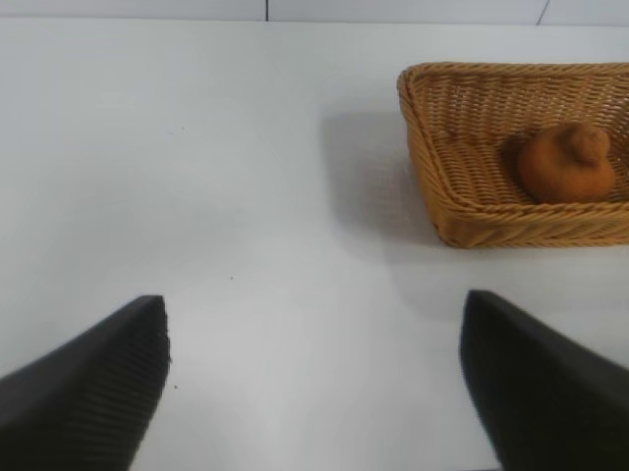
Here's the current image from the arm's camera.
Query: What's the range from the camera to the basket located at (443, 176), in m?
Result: About 0.401 m from the camera.
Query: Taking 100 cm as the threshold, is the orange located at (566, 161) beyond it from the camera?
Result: No.
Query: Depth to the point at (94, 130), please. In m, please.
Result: Close to 0.517 m.
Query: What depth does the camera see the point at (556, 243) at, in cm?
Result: I'd say 44.7 cm.
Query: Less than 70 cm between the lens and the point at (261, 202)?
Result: Yes.
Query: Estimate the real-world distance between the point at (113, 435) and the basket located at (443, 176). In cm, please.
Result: Looks like 34.3 cm.
